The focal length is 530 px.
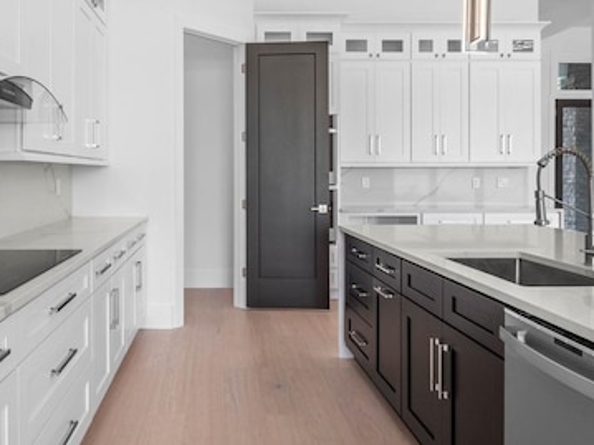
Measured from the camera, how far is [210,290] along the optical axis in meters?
5.74

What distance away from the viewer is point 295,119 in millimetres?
4827

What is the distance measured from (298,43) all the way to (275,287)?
2257 mm

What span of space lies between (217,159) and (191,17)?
182cm

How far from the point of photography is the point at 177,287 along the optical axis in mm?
4302

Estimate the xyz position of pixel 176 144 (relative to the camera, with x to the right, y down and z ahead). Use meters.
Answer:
(-1.00, -0.64, 4.17)

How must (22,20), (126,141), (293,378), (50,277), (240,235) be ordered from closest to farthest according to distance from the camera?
(50,277), (22,20), (293,378), (126,141), (240,235)

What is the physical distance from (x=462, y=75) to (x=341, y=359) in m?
3.64

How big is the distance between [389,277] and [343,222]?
9.84ft

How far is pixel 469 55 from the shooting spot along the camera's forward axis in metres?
5.87

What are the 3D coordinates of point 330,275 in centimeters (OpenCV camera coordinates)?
(29, 50, 529)

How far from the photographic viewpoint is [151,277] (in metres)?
4.26

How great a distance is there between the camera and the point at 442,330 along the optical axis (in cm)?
215

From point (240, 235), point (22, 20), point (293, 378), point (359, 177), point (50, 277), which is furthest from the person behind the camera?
point (359, 177)

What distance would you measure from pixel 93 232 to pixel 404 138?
12.4ft

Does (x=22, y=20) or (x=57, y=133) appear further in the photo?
(x=57, y=133)

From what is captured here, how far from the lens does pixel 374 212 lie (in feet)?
18.7

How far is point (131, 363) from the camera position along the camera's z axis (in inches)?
138

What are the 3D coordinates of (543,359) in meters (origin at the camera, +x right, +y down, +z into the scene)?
(0.59, 0.33, 1.42)

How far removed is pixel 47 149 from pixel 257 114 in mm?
2475

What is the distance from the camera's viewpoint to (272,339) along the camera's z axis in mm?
4131

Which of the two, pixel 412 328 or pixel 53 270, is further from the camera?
pixel 412 328

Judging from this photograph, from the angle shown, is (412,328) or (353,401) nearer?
(412,328)
